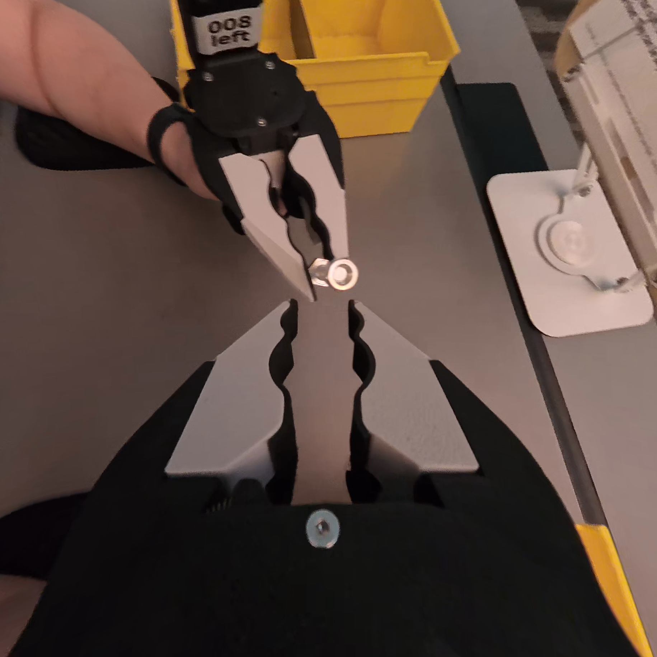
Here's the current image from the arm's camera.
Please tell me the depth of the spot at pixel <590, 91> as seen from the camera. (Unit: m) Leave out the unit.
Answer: 0.239
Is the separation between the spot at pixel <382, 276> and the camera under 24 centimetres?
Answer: nope
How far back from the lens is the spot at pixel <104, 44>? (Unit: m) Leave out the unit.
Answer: 0.282
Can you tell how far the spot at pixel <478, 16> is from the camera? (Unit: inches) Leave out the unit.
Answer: 18.6
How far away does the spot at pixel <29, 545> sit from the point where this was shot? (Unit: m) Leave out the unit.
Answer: 0.229
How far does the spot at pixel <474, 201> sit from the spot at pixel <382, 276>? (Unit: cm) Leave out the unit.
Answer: 17.2
